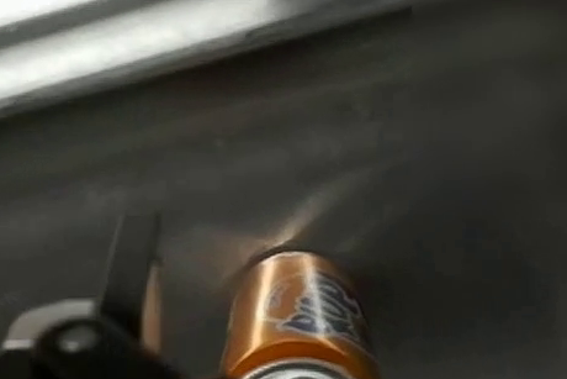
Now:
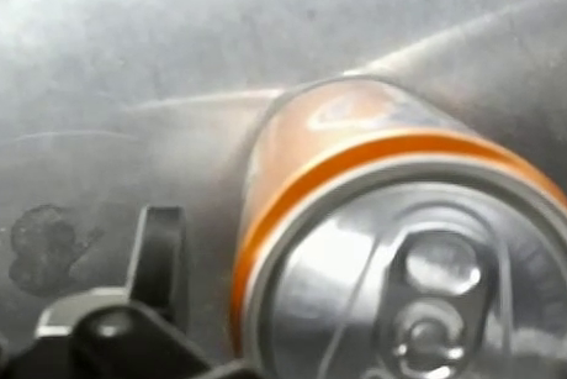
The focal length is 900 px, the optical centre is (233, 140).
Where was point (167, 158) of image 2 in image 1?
[184, 294]
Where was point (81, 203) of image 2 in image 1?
hidden
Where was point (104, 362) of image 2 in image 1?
on the gripper
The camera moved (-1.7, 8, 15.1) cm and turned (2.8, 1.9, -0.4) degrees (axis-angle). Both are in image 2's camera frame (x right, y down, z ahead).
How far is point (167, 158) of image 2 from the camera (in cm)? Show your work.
In image 1: (184, 294)
Lens distortion: small
With the camera's turn undone = (184, 294) rotated by (-2.8, -1.9, 0.4) degrees = (152, 340)
Shift in y = 340 - 158 = 182 px
Pixels from centre = 340 - 140 = 200 px
Depth = (focal length * move down - pixels from centre * move ahead) / shift = (900 * 8 - 200 * 15.1) / 182 = (7200 - 3020) / 182 = 4180 / 182 = 23.0 cm
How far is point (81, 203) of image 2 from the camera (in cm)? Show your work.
In image 1: hidden, so can't triangulate
Depth by eye ≈ 23.2 cm
